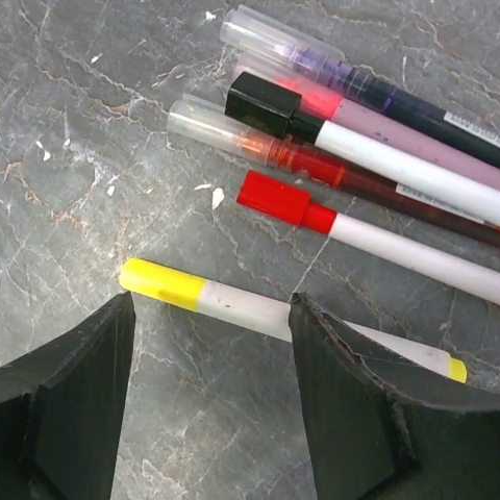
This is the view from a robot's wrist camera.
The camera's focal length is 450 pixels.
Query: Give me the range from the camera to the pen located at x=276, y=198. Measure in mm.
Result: 150 mm.
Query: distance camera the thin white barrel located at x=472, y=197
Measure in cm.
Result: 14.0 cm.
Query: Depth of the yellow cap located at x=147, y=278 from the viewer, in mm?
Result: 164 mm.
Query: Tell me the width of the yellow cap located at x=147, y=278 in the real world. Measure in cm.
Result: 1.2 cm.
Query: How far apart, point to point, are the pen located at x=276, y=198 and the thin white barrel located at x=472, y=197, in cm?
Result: 6.1 cm.
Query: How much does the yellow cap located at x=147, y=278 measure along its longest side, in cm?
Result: 3.1 cm.
